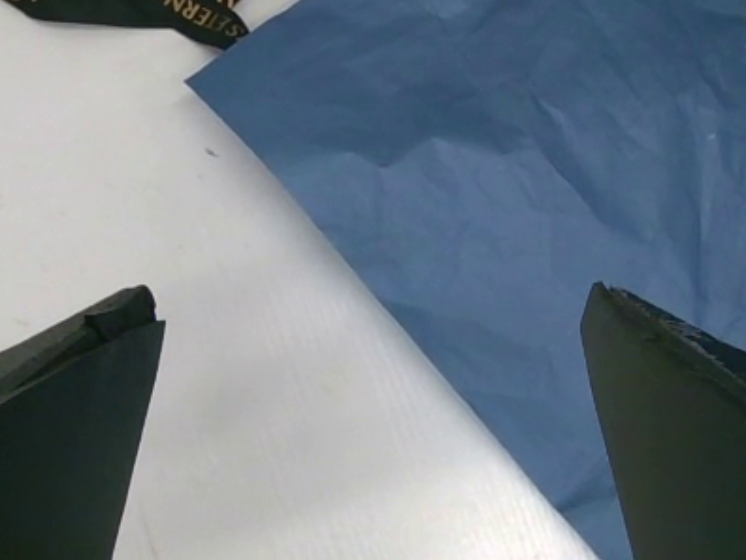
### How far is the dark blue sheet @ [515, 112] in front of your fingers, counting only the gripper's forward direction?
19.6 cm

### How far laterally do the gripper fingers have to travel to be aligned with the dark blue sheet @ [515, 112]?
Right: 6.9 cm

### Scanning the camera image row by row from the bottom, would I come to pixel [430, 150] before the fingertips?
No

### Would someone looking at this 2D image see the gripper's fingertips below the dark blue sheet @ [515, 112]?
Yes

